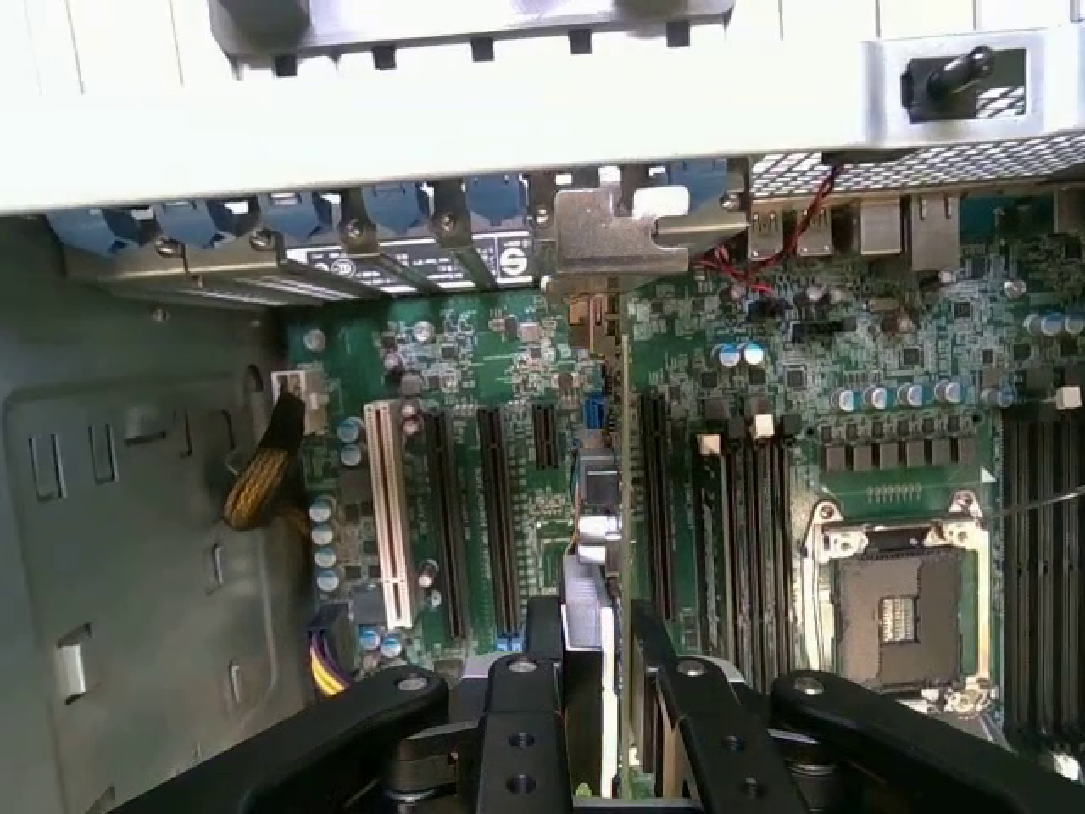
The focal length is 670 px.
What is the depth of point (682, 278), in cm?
25.3
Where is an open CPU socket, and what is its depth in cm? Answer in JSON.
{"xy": [897, 614], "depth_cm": 26.6}
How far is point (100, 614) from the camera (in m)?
0.150
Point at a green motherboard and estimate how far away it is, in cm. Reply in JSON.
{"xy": [460, 346], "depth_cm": 25.5}
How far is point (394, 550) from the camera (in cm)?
24.9
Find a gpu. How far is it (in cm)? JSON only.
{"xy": [599, 501], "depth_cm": 14.8}
